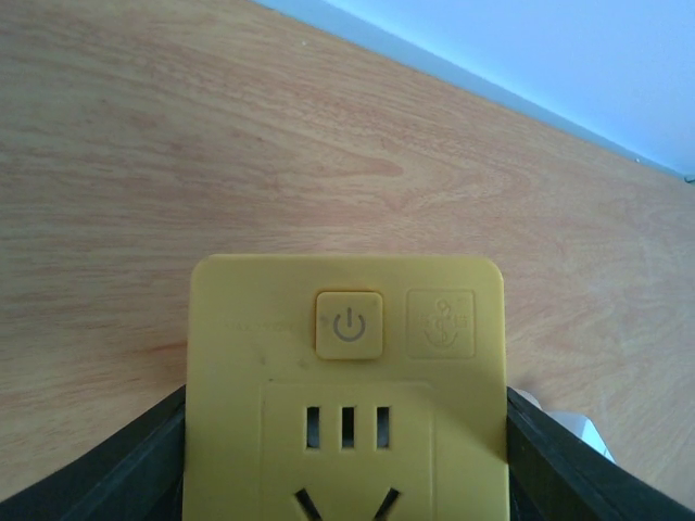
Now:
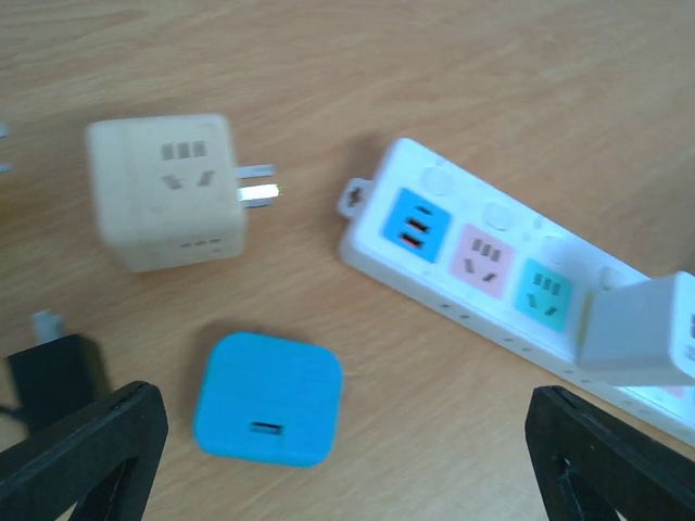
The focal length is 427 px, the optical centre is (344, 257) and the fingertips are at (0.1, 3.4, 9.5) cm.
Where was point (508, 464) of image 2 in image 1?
out of view
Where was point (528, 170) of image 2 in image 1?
[609, 442]
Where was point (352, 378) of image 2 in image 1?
out of view
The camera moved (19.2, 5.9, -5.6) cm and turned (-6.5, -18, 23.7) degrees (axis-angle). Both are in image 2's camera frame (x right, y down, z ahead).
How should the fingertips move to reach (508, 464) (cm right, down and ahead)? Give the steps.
In image 1: out of view, so can't triangulate
Estimated depth ≈ 23.6 cm
Right of the camera ≈ 9.2 cm
Down from the camera ≈ 11.6 cm
From the fingertips = (right, down, depth) − fingertips = (9.2, 11.6, 23.6) − (0.1, 3.4, 9.5) = (9.1, 8.2, 14.1) cm
Between the fingers? no
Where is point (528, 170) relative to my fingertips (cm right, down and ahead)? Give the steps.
In image 1: (609, 442)
Lens distortion: small
Without the rotation = (609, 442) rotated by (6.5, 18, -23.7) degrees = (899, 251)
Disparity in x = 899 − 528 = 371 px
Pixels from centre = 899 − 344 = 555 px
Depth = (focal length × move right − pixels from centre × move ahead) / disparity = (427 × 19.2 − 555 × (-5.6)) / 371 = (8198.4 − (-3108)) / 371 = 11306.4 / 371 = 30.5 cm
Right of the camera ≈ 13.3 cm
Down from the camera ≈ -6.2 cm
From the fingertips = (right, down, depth) − fingertips = (13.3, -6.2, 30.5) − (0.1, 3.4, 9.5) = (13.2, -9.6, 21.0) cm
Between the fingers? no
